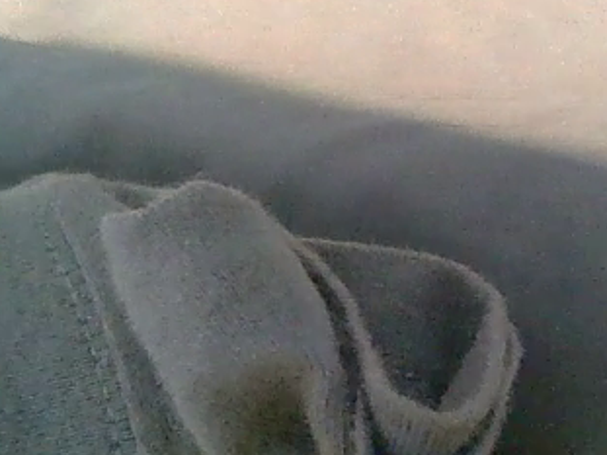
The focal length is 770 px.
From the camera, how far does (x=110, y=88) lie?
17.8 centimetres

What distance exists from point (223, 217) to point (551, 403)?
50mm

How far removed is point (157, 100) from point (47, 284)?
0.066 metres

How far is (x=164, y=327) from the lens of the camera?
0.313 feet

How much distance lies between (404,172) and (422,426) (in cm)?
5.6

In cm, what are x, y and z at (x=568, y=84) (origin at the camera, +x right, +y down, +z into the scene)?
(4.2, -2.2, 11.7)

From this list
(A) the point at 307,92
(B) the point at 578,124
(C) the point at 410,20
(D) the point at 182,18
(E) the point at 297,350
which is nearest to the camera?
(E) the point at 297,350

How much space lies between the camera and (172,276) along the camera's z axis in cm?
9.7

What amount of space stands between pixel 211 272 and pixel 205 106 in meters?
0.072

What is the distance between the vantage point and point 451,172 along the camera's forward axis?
4.66 inches

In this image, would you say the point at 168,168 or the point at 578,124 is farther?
the point at 168,168

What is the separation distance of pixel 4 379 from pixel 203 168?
0.057 metres

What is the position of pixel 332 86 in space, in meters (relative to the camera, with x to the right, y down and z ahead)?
(0.006, -0.028, 0.154)

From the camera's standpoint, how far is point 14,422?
0.337 feet

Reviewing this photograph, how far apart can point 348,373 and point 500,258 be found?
0.036m

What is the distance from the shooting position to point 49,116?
18.2cm

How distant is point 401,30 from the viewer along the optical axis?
139 mm

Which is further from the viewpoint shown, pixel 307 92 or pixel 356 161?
pixel 307 92

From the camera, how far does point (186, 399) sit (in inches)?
3.62

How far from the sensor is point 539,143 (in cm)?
12.2

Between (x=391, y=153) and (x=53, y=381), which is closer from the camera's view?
(x=53, y=381)

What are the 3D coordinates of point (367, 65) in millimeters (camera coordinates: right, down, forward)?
(13, -31, 147)

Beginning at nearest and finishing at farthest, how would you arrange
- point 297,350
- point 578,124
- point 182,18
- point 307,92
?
point 297,350
point 578,124
point 307,92
point 182,18
